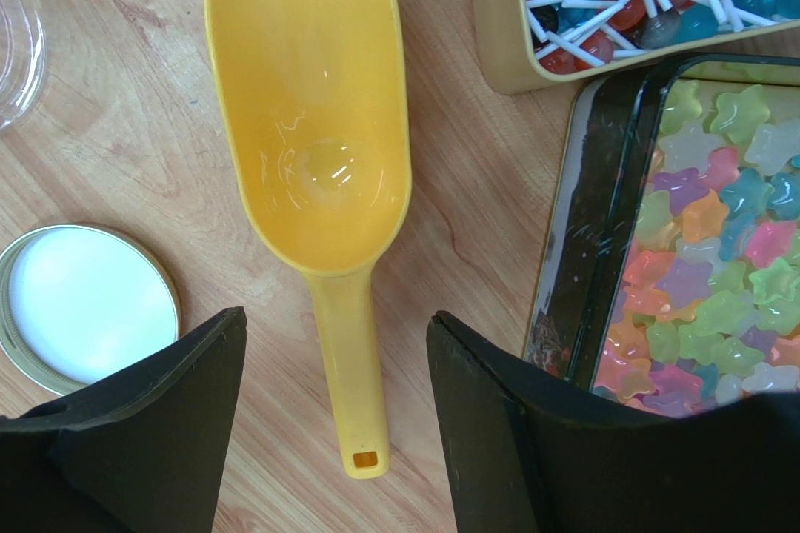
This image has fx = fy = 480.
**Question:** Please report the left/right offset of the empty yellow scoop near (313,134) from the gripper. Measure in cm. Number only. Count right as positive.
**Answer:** -0.7

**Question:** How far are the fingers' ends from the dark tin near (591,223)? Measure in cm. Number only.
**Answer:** 10.2

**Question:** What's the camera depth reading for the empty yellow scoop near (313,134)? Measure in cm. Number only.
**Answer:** 16.5

